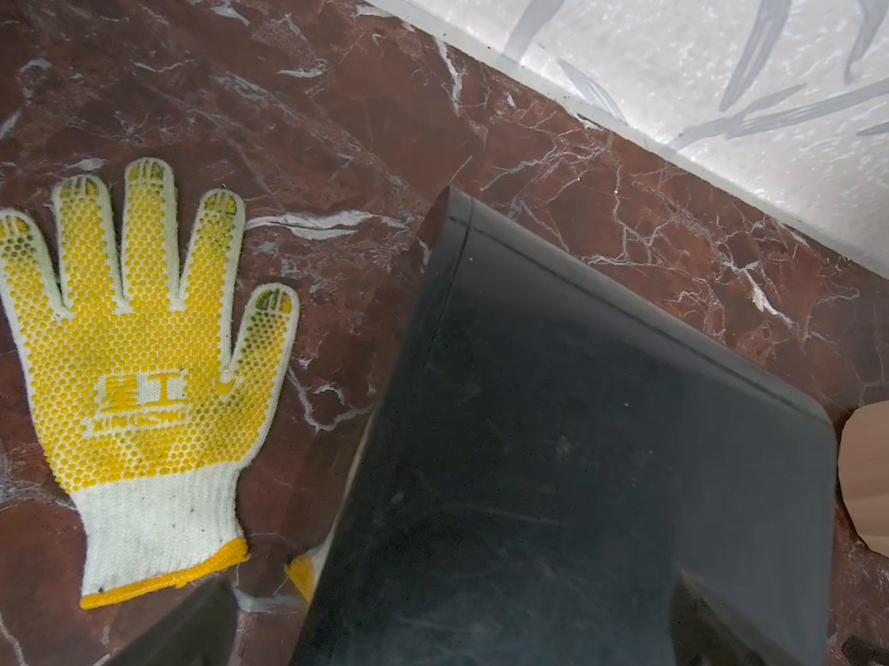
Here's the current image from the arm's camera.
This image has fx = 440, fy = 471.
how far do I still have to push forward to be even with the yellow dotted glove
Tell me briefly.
15.6 centimeters or so.
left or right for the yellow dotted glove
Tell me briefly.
Left.
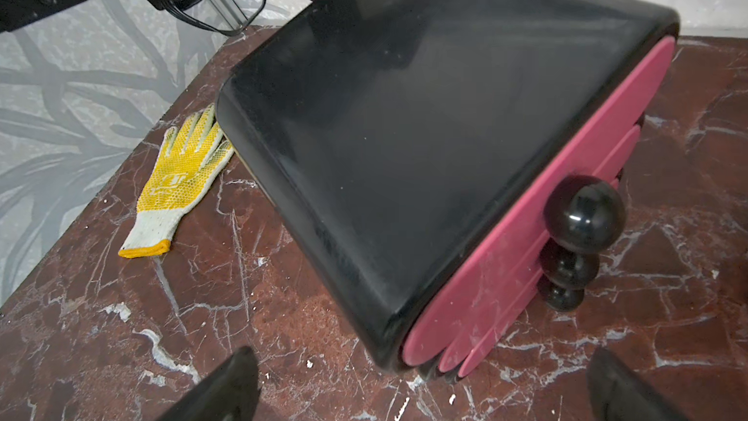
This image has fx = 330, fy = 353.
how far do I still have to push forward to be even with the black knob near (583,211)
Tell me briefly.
5.2 centimeters or so.
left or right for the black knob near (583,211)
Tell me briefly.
Right.
